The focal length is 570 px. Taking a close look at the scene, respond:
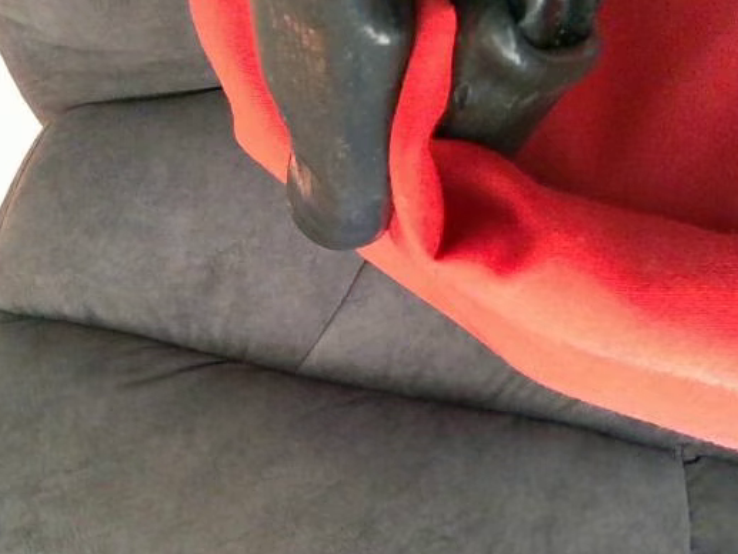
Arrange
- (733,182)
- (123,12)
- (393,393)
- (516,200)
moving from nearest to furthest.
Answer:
(516,200) → (733,182) → (123,12) → (393,393)

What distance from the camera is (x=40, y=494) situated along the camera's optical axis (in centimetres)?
41.9

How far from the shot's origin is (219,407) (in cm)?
45.3

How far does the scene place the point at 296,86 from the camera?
0.058 meters

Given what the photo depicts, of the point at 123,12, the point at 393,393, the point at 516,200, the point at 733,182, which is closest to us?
the point at 516,200

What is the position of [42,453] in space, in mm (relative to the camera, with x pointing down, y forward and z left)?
(128, 424, 238)

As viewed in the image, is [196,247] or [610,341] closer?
[610,341]

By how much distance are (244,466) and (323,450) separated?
61 mm

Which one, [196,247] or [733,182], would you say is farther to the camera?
[196,247]

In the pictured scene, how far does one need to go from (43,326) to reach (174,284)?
106mm

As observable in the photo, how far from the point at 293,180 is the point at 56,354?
445mm

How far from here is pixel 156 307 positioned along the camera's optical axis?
47.1 cm

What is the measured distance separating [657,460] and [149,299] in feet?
1.652

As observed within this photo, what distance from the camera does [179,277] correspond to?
468mm

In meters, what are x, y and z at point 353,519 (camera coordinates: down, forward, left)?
(0.190, 0.453, 0.012)

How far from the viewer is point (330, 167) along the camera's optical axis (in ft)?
0.210

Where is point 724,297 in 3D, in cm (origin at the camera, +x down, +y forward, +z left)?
(0.2, 6.2, -4.0)

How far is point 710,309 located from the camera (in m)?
0.062

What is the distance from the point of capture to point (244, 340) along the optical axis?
0.485 metres

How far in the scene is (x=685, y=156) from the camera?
86 mm

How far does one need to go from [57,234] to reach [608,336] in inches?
19.28

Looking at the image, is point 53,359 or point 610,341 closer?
point 610,341
